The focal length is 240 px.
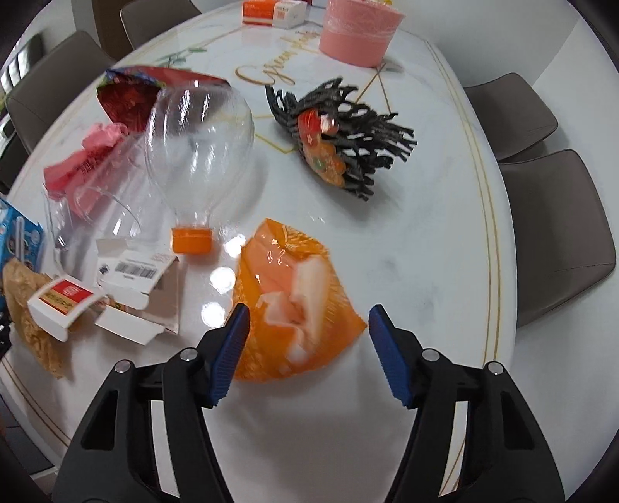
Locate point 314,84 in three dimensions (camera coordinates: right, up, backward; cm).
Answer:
(0.8, 23.0, -27.2)

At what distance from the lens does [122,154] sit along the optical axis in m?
0.167

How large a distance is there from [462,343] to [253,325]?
0.620 feet

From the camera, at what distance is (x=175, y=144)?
124 mm

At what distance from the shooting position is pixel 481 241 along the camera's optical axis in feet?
0.731

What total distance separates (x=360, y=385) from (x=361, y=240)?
0.383 ft

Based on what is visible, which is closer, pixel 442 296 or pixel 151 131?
pixel 151 131

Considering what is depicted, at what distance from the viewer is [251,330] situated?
119 millimetres

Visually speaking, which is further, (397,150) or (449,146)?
(449,146)

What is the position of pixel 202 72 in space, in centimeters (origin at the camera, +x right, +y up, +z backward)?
(-15.9, 26.6, -25.6)

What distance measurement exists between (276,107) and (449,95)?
0.414 metres

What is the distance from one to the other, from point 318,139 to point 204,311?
0.482ft

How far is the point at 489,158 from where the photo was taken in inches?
11.66

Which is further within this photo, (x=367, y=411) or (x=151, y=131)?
(x=367, y=411)

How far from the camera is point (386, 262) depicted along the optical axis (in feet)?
0.630

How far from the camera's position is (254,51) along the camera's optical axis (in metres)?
0.296

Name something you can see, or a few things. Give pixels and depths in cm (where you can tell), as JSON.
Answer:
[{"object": "pink bin", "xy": [359, 28]}, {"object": "orange snack bag", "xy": [288, 305], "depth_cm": 11.6}]

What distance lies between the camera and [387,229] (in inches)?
8.02
